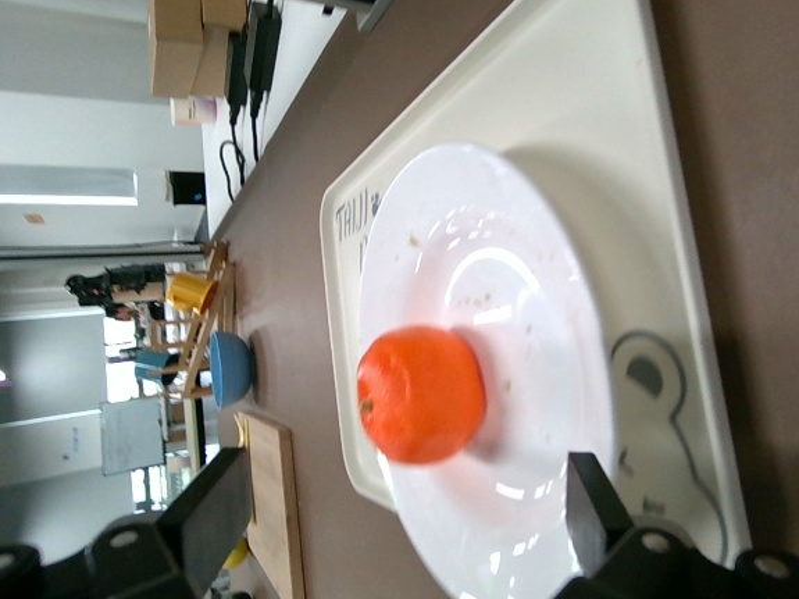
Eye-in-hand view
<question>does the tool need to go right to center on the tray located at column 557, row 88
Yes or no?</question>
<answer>Yes.</answer>
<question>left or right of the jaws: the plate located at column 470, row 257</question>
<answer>right</answer>
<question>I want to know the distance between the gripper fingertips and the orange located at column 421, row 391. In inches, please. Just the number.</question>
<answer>4.2</answer>
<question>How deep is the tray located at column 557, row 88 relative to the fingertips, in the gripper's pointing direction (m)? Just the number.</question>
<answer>0.091</answer>
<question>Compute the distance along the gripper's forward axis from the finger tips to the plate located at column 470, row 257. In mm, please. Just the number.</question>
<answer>135</answer>
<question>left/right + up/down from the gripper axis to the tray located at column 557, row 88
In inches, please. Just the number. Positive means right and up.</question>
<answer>[2.4, 5.1]</answer>
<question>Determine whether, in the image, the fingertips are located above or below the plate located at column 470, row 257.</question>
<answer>Below.</answer>
